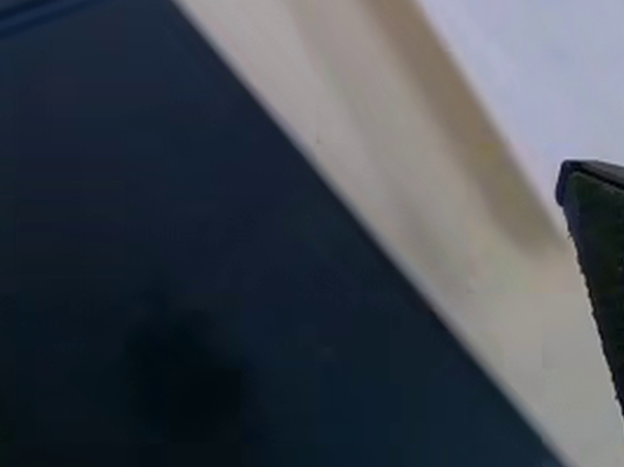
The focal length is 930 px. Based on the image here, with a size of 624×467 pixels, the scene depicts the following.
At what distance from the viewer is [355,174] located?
172 millimetres

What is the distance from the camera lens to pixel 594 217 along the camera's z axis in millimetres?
104

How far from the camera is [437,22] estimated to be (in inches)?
7.43

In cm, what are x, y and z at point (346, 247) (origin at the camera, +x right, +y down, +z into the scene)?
(0.5, 0.2, 14.8)

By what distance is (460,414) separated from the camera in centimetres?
13.9

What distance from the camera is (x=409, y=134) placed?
0.596 ft

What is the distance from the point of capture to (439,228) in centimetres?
17.3

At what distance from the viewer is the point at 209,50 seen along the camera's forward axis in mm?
159

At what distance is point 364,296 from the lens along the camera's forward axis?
0.145m

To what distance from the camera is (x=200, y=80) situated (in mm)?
155
